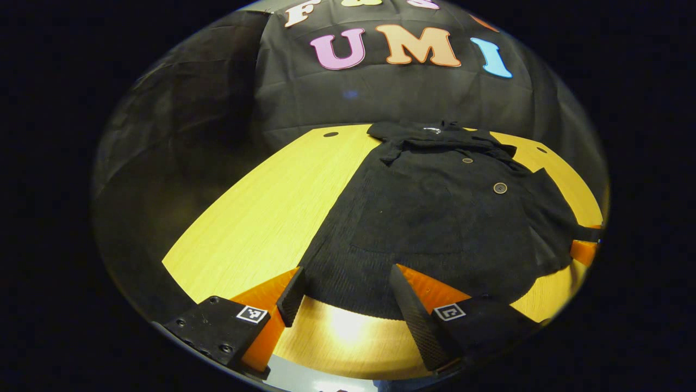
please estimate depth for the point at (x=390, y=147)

Seen from the camera, the point at (x=390, y=147) lies at a depth of 34.0 cm.

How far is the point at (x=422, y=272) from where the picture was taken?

The z-distance from the camera to the point at (x=422, y=272) is 13.3 cm.

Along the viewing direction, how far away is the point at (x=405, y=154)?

The point at (x=405, y=154) lies at roughly 32.7 cm from the camera.

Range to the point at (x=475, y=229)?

The depth of the point at (x=475, y=229) is 15.5 cm.

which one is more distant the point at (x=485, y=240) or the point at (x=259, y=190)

Comparing the point at (x=259, y=190) and the point at (x=485, y=240), the more distant object is the point at (x=259, y=190).

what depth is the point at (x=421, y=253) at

From where the picture was taken, the point at (x=421, y=253) is about 15.0 cm away.

